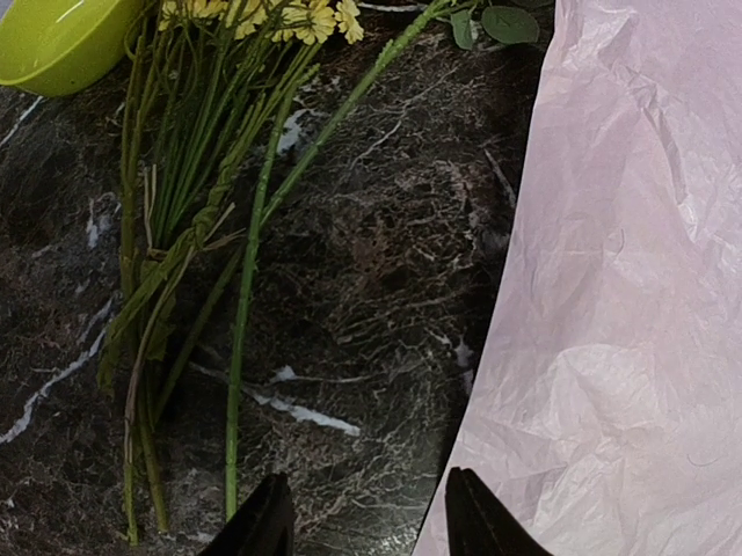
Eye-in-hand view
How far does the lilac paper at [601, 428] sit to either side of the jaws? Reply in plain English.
Best guess: 11.5 centimeters to the right.
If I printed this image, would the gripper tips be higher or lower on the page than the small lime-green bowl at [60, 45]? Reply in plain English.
The gripper tips are lower in the image.
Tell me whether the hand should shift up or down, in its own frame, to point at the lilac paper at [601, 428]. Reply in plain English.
In the tool frame, pointing straight at the lilac paper at [601, 428] requires the gripper to move down.
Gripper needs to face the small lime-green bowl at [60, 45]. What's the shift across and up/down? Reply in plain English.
Go 20.4 centimeters to the left and 15.7 centimeters up.
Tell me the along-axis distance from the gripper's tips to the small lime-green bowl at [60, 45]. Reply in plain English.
16.4 centimeters ahead.
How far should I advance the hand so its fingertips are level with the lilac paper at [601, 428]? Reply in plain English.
Around 5.6 centimeters to go.
